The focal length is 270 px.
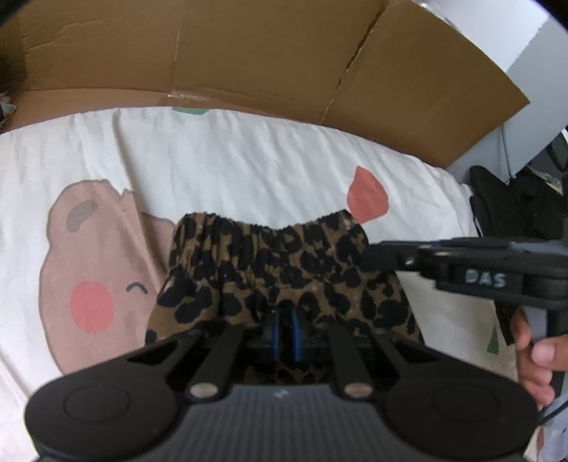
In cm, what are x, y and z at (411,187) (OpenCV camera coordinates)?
(16.8, -8.1, 30.6)

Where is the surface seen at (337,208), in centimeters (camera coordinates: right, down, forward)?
(5.3, -4.1, 25.0)

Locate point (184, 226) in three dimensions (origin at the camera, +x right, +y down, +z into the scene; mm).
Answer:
(-60, -14, 153)

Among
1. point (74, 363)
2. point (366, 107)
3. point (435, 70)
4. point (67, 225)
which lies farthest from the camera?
point (366, 107)

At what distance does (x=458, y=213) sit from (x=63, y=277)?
16.79 inches

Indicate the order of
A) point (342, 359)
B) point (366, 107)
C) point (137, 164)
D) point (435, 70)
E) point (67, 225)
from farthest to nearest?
point (366, 107)
point (435, 70)
point (137, 164)
point (67, 225)
point (342, 359)

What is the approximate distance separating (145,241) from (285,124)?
215 mm

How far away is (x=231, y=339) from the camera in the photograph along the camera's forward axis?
0.09 meters

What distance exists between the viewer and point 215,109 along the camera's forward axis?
0.26m

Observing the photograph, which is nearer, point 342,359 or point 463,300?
point 342,359

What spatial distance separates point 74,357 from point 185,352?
113 mm

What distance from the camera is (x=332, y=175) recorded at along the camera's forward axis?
27.2 cm

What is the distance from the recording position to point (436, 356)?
71 millimetres

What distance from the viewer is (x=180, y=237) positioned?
0.15 meters

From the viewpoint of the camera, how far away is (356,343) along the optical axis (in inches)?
3.43

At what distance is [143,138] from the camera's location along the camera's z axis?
21.3 cm

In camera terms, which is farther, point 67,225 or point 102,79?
point 102,79

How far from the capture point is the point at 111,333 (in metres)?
0.13

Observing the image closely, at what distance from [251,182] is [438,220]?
23.6 cm

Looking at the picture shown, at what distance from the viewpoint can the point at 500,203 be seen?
31.8 cm

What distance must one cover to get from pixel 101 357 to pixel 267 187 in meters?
0.19

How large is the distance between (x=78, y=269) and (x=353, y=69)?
346 millimetres

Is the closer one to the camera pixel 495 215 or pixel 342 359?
pixel 342 359
